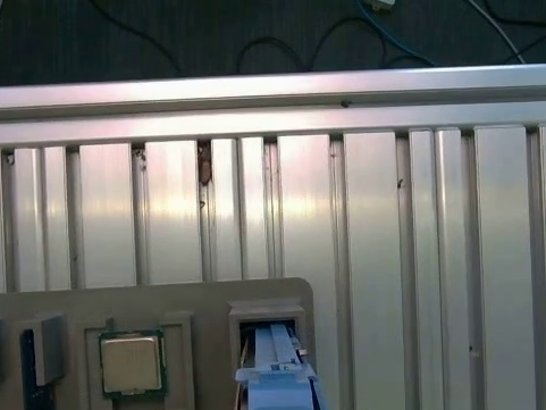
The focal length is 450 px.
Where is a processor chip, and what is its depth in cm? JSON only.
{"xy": [128, 356], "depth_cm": 25.0}
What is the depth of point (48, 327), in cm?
24.8
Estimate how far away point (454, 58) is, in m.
1.116
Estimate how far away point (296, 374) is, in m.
0.131
